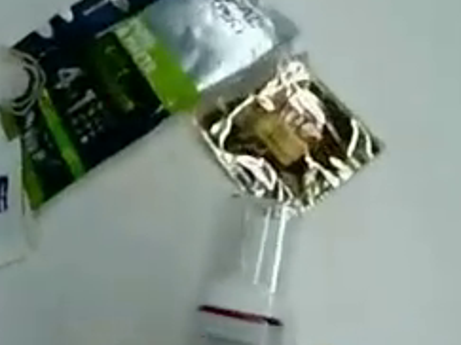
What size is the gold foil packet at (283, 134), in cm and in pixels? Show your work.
Real size ≈ 5.8 cm
Edge pixels: (247, 93), (333, 190)
Size in pixels = √((333 − 247)² + (190 − 93)²) = 130 px
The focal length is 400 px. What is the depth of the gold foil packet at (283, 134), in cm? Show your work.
Distance = focal length × real size / size in pixels = 400 × 5.8 / 130 = 17.8 cm
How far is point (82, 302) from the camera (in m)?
0.151
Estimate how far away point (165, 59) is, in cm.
19.1
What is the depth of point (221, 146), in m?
0.172
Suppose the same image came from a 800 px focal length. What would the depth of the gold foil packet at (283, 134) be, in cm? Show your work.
Distance = focal length × real size / size in pixels = 800 × 5.8 / 130 = 35.7 cm
